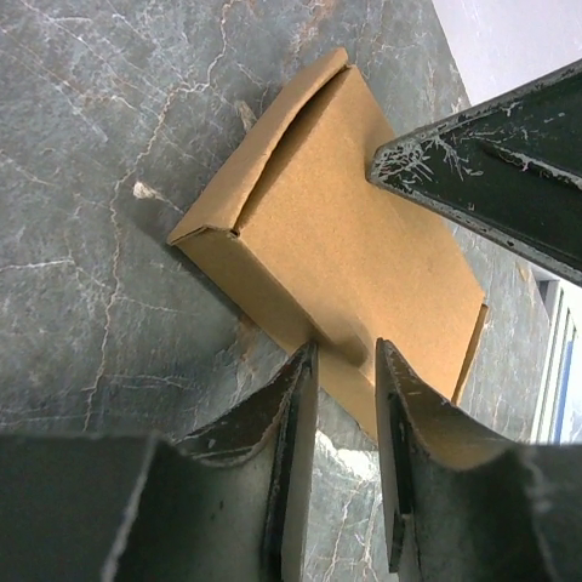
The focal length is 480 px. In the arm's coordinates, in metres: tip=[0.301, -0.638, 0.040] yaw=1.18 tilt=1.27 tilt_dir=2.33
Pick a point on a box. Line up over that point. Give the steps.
Box: pixel (331, 230)
Where the gripper would land: (344, 354)
Gap right in the picture ≈ -0.014 m
Gap up in the picture ≈ 0.035 m
Picture right, in the arm's axes = (cos(yaw), sin(yaw)) = (cos(1.18), sin(1.18)) = (0.381, 0.925)
Picture up, in the arm's axes = (-sin(yaw), cos(yaw)) = (-0.925, 0.381)
Move = gap right × picture right + gap up × picture up = -0.014 × (0.381, 0.925) + 0.035 × (-0.925, 0.381) = (-0.038, 0.000) m
Goal = tip + move = (0.301, -0.638) + (-0.038, 0.000) = (0.263, -0.638) m
Length of the move = √((-0.038)² + 0.000²) = 0.038 m
Lined up to begin with (within 0.02 m)? 0.038 ≥ 0.02, so no
